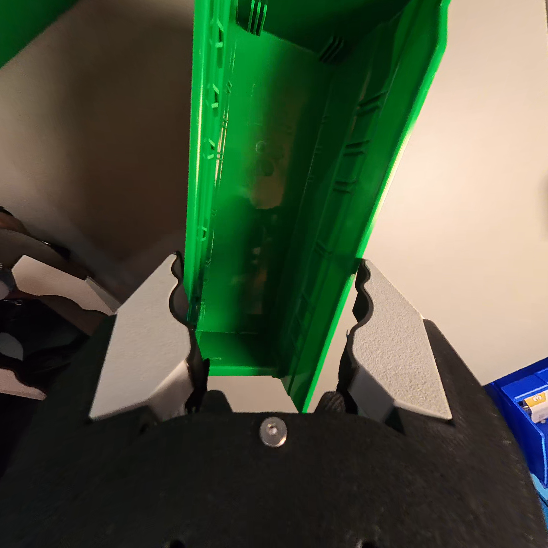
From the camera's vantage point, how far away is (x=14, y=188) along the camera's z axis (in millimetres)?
219

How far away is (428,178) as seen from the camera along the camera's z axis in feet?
0.805

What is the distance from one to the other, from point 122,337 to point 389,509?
3.21 inches

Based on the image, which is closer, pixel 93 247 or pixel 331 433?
pixel 331 433

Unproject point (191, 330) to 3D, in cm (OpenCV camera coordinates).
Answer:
(-2.8, 1.9, 7.9)

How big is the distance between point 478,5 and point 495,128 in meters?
0.101

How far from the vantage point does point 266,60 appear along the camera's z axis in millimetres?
160

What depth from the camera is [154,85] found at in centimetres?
19.5

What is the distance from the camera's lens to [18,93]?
19.0cm

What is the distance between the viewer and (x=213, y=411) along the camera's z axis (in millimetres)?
56

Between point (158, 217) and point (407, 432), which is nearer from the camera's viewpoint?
point (407, 432)

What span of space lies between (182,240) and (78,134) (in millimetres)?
124

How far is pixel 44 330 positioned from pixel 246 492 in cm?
36.0

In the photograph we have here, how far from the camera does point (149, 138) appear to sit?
211 mm

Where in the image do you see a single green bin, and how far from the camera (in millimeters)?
(267, 177), 189 millimeters

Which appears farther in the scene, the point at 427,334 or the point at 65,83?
the point at 65,83

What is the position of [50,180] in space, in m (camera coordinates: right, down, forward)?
(-0.213, -0.089, 0.219)

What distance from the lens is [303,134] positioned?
183 millimetres
